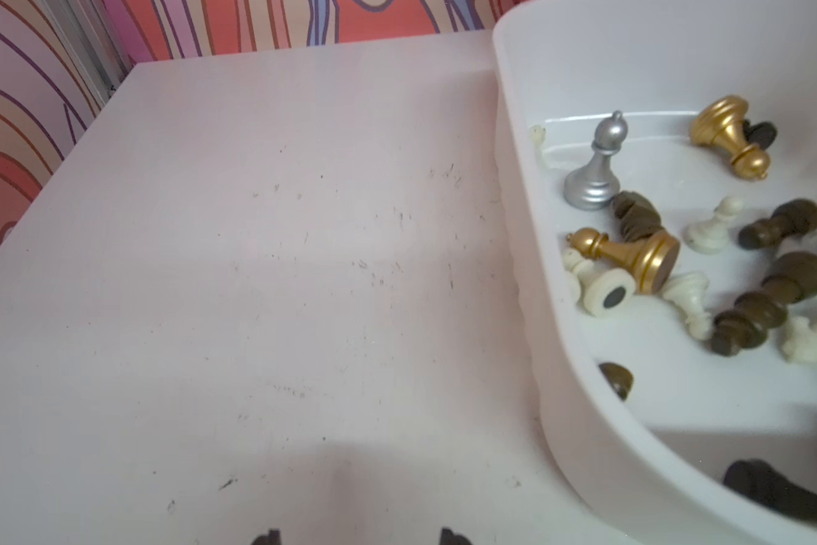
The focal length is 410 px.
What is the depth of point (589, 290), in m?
0.17
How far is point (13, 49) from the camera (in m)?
0.32
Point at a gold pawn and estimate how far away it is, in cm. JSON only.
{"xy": [715, 129], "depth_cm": 21.3}
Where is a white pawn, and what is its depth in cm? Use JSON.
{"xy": [707, 236], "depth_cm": 18.5}
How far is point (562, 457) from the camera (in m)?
0.13
